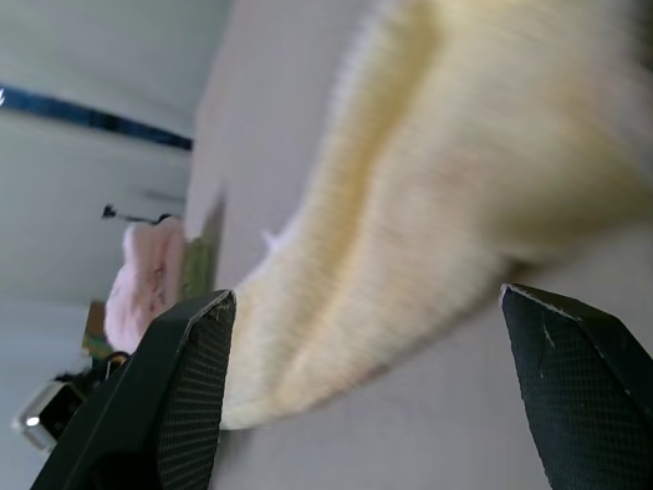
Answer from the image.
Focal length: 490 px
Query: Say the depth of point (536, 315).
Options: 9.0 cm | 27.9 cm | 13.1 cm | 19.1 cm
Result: 9.0 cm
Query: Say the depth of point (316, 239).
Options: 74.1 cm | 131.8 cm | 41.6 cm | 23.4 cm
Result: 23.4 cm
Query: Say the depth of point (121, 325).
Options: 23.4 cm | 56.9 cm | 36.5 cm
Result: 56.9 cm
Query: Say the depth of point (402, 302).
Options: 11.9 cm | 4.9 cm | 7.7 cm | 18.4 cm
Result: 18.4 cm
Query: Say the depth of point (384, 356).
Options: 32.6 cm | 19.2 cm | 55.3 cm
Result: 19.2 cm
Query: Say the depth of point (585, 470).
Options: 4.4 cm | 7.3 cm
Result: 7.3 cm
